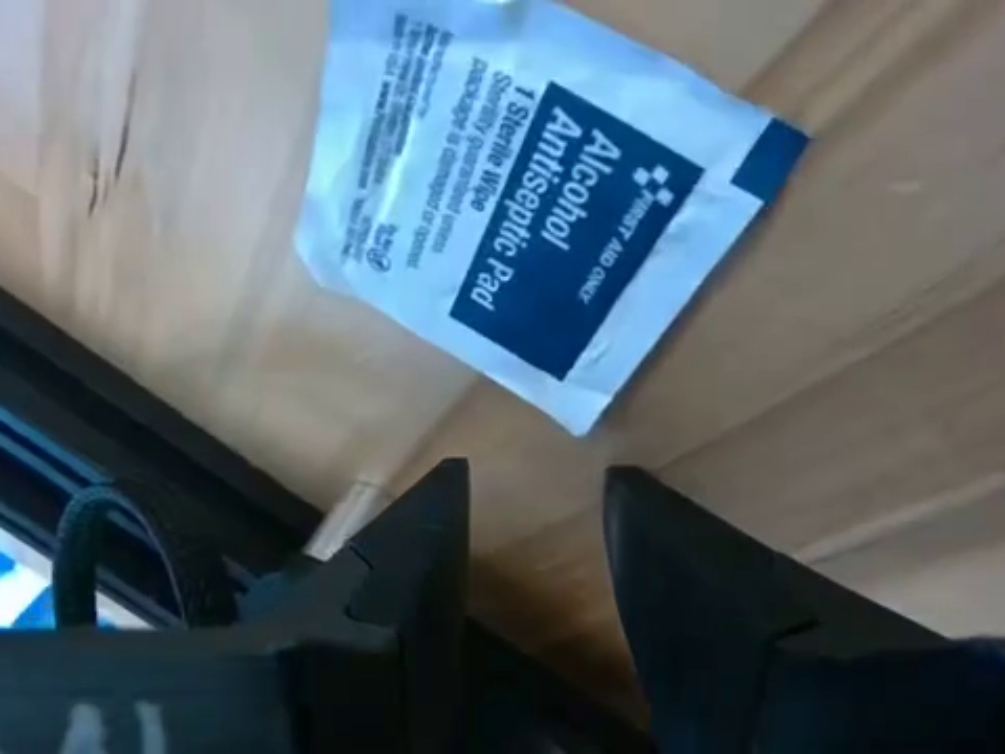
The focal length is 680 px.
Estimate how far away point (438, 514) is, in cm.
8.4
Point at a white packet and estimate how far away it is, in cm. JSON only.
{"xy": [547, 176], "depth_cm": 7.5}
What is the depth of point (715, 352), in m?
0.081
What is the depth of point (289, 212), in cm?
9.2
